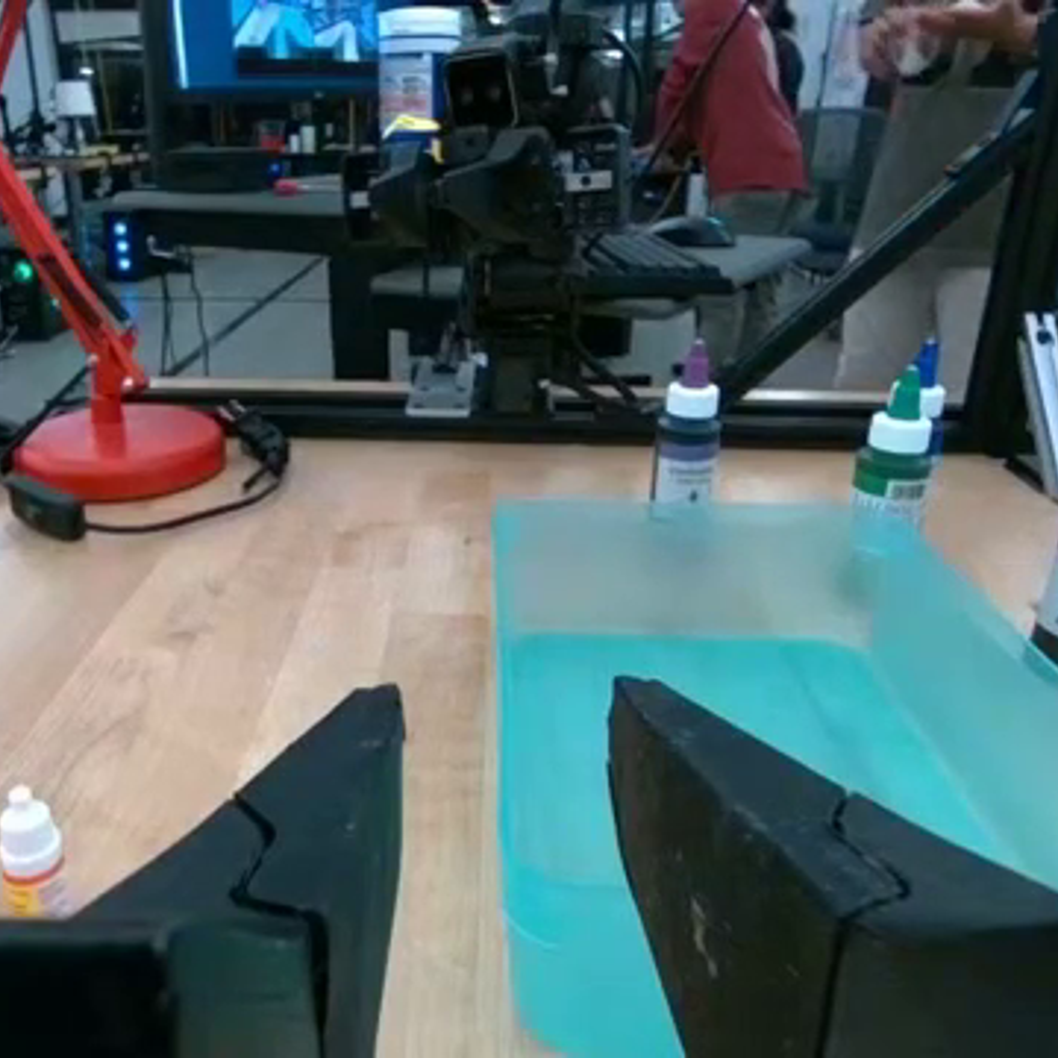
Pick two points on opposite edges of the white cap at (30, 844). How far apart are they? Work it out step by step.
True span ≈ 2.4 cm
Endpoints: (30, 792), (30, 874)
Apparent span = 874 - 792 = 82 px
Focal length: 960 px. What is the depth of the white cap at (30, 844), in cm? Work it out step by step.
Distance = focal length * true span / apparent span = 960 * 2.4 / 82 = 28.1 cm
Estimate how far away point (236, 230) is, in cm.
116.9
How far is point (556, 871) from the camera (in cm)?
31.7
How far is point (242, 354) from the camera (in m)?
3.645
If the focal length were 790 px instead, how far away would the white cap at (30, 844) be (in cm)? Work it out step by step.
Distance = focal length * true span / apparent span = 790 * 2.4 / 82 = 23.1 cm
